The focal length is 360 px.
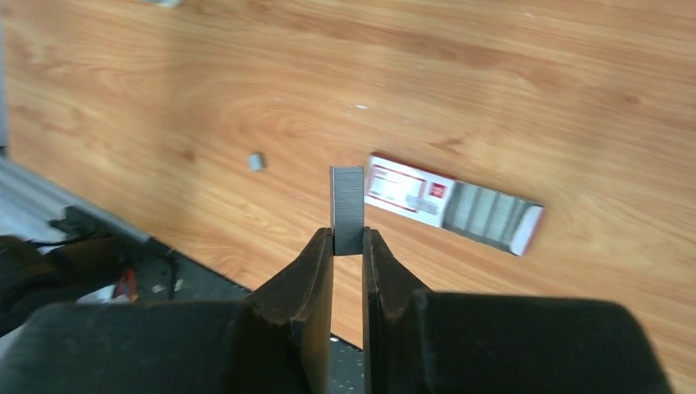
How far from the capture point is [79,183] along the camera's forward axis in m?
0.46

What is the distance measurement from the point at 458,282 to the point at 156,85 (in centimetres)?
35.3

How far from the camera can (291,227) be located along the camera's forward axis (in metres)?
0.34

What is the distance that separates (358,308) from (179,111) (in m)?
0.27

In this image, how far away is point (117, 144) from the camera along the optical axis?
1.367ft

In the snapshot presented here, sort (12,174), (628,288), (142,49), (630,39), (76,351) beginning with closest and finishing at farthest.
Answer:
(76,351), (630,39), (628,288), (142,49), (12,174)

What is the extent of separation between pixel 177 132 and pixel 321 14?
0.643 ft

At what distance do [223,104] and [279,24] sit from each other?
3.67 inches

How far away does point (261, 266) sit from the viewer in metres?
0.36

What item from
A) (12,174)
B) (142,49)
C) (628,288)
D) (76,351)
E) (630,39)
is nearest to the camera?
(76,351)

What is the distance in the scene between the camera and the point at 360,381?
341mm

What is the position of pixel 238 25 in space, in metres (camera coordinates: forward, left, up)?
(0.318, 0.098, 0.153)

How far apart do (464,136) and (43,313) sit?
0.850 feet

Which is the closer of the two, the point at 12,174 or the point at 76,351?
the point at 76,351

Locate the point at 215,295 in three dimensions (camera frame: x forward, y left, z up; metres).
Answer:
(0.399, 0.148, -0.110)

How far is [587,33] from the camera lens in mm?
219

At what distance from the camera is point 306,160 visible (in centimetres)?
31.8

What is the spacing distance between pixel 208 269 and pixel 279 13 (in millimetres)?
272

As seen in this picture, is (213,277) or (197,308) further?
(213,277)

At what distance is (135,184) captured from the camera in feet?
1.37

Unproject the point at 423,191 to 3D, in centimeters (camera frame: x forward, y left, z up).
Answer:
(26.9, -5.6, 0.4)

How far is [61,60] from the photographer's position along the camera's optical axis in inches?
16.80

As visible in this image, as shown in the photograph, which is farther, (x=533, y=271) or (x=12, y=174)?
(x=12, y=174)
